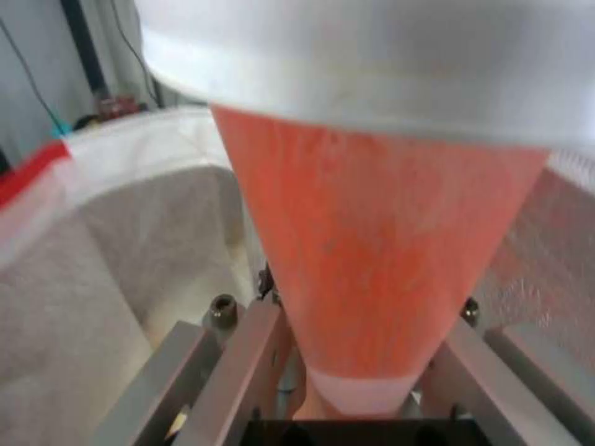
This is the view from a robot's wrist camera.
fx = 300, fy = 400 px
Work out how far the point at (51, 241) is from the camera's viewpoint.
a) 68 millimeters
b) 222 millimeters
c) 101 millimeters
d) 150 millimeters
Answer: d) 150 millimeters
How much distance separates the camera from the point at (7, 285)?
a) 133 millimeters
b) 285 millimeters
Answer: a) 133 millimeters
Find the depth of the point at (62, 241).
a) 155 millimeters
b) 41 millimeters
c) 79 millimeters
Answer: a) 155 millimeters
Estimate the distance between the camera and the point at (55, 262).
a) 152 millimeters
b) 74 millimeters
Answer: a) 152 millimeters
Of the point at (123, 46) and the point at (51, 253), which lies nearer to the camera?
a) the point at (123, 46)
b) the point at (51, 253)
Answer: b) the point at (51, 253)
